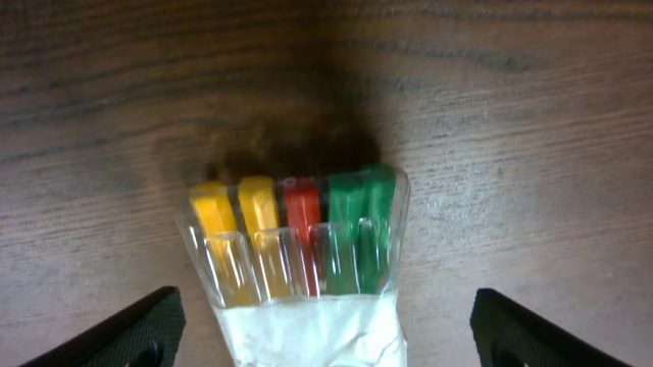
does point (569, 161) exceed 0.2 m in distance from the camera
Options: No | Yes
No
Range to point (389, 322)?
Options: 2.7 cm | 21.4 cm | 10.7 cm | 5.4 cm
10.7 cm
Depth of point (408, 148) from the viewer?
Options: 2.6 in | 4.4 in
4.4 in
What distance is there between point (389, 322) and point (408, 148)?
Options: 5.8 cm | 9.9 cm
5.8 cm
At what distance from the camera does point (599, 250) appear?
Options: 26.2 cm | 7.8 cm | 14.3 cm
14.3 cm
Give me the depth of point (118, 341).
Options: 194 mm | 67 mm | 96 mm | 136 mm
67 mm
